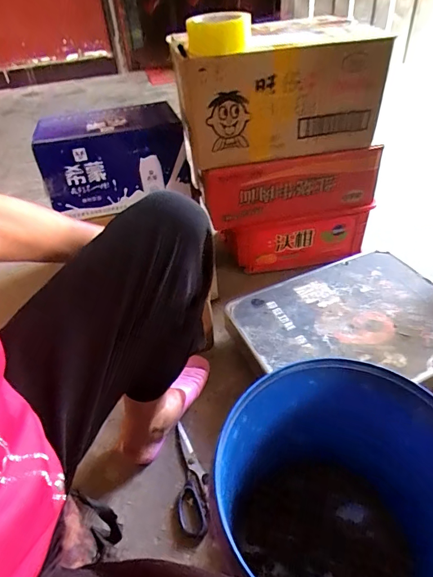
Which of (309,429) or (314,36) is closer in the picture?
(309,429)

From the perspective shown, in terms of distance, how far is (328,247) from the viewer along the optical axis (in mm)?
988

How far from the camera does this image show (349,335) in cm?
70.7

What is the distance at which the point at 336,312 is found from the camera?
748 mm

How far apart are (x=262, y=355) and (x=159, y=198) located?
362 mm

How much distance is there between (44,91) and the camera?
7.866 feet

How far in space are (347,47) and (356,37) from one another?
0.237 feet

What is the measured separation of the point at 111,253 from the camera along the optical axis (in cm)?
45.8

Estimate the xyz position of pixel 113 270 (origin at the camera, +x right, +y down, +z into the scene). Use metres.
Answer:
(-0.120, -0.021, 0.455)

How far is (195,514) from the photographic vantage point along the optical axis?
23.20 inches

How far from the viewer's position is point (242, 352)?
0.78 meters

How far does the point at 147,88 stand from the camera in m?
2.21

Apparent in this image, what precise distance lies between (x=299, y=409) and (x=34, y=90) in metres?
2.68

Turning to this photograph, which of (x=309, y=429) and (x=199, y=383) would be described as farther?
(x=199, y=383)

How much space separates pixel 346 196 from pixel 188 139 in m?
0.37

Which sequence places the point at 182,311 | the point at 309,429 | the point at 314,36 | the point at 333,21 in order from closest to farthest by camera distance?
the point at 182,311
the point at 309,429
the point at 314,36
the point at 333,21

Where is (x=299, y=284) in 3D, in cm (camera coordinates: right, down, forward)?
(17.4, -0.8, 81.8)

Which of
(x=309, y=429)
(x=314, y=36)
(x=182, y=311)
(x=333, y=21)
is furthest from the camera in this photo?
(x=333, y=21)

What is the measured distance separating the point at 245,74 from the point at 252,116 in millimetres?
80

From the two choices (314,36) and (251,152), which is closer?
(314,36)

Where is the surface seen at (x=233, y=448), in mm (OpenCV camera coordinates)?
(20, 185, 449)

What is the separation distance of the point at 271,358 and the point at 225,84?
1.627 ft

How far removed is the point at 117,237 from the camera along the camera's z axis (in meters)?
0.46
